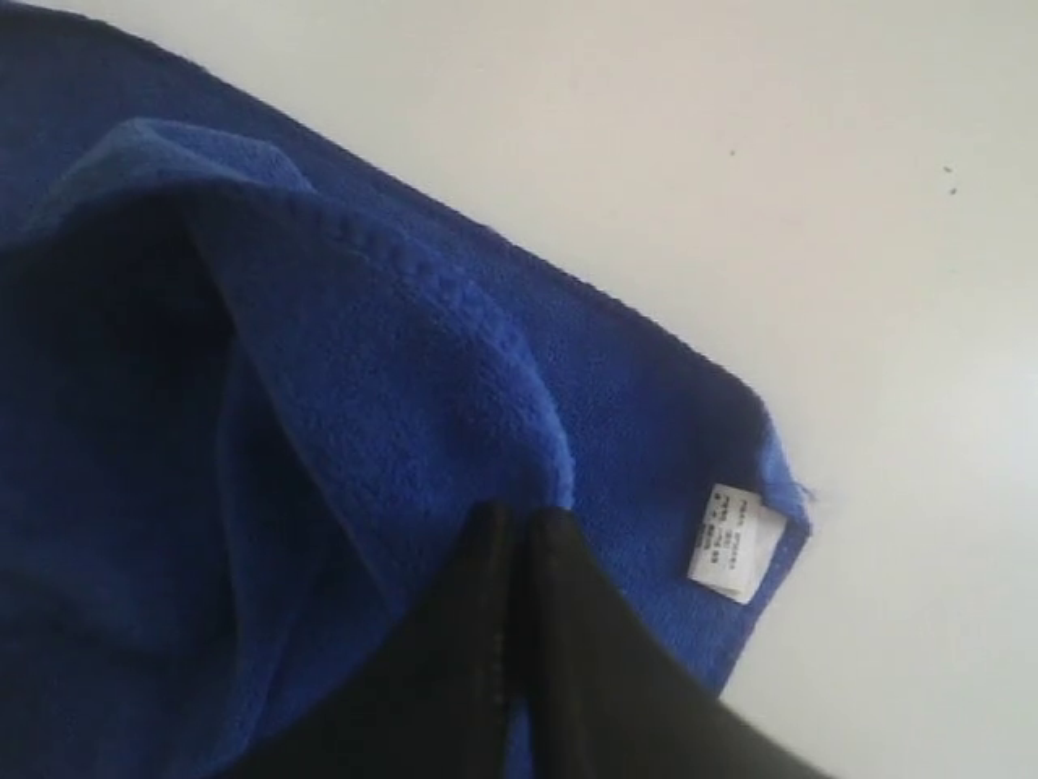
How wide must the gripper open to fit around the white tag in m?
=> 0.020 metres
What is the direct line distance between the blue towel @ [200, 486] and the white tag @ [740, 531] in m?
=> 0.137 metres
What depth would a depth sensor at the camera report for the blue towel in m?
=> 0.199 metres
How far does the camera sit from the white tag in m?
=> 0.207 metres
